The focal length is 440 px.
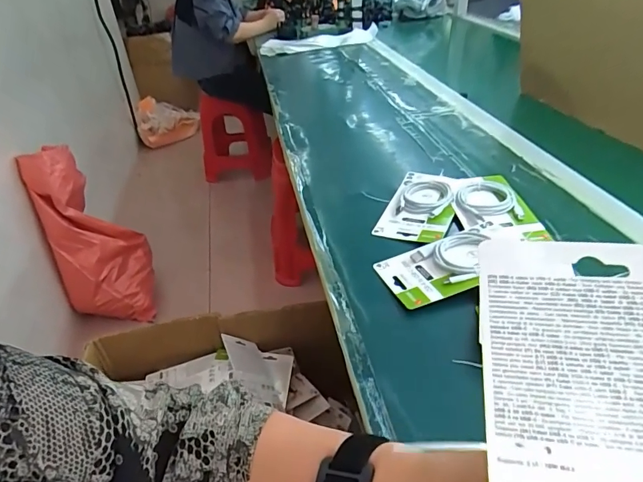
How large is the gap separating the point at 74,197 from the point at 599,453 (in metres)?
1.534

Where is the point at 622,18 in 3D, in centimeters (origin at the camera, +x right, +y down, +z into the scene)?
(70.7, -52.7, 108.6)

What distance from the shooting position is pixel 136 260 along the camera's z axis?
157.5 centimetres

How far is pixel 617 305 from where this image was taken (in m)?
0.210

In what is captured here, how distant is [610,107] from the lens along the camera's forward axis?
4.443 ft

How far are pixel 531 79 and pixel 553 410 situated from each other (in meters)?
1.401

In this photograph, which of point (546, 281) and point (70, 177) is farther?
point (70, 177)

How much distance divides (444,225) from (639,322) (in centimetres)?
43.8

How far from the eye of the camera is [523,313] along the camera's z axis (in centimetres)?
21.4

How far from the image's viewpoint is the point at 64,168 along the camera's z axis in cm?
135.3

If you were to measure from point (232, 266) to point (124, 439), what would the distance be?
2067 mm

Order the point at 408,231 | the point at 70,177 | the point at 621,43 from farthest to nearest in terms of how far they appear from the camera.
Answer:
the point at 70,177
the point at 621,43
the point at 408,231

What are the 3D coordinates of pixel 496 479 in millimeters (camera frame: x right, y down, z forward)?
(74, 102, 192)

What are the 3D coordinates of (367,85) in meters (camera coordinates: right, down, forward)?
(0.126, -0.435, 1.233)

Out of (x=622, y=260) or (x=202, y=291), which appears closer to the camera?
(x=622, y=260)

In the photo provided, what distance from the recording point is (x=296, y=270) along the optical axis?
1.648 metres

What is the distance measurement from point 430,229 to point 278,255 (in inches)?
42.73

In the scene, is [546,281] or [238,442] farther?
[238,442]

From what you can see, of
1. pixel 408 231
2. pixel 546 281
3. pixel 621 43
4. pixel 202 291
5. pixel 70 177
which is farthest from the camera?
pixel 202 291

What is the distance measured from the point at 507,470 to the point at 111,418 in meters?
0.227

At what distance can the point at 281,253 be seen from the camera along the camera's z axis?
166.1 cm

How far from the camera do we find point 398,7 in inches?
75.34

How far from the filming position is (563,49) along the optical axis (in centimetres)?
121.2
